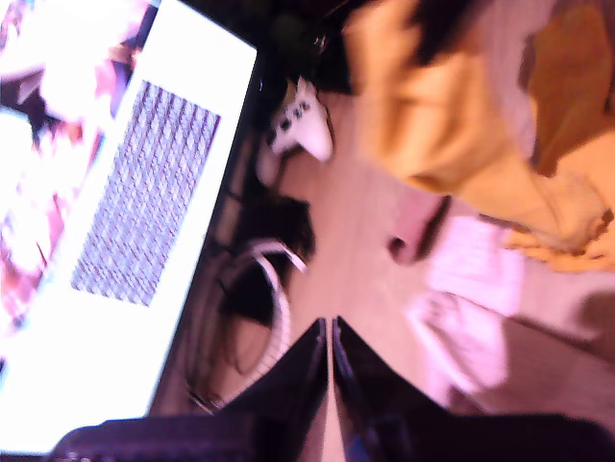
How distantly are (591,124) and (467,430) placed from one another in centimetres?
34.0

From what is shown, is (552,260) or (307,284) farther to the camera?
(307,284)

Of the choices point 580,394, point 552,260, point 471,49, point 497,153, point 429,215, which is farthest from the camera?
point 429,215

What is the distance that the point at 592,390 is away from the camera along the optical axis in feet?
0.902

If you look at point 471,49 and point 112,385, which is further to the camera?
point 112,385

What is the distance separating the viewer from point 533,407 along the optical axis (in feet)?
0.917

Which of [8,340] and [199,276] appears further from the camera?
[199,276]

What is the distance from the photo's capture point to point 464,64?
0.162 meters

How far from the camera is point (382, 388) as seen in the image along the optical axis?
0.290 ft

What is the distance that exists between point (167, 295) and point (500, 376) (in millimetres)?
374

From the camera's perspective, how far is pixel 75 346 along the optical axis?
1.507 ft

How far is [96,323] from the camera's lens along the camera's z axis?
47.2 centimetres

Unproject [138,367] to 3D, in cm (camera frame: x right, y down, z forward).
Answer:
(-20.0, 14.9, 49.8)

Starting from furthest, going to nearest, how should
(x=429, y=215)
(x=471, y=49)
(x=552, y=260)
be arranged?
(x=429, y=215)
(x=552, y=260)
(x=471, y=49)

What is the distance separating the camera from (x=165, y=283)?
51.8 cm

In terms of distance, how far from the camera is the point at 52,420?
0.444 metres

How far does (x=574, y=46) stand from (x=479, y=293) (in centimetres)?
21.4

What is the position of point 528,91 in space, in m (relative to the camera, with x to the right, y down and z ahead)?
(0.192, -0.129, 0.391)

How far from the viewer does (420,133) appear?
17.4 cm

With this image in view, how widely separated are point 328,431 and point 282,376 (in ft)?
1.319

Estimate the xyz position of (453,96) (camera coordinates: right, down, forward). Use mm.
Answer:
(53, -53, 167)

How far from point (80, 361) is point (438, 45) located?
18.35 inches
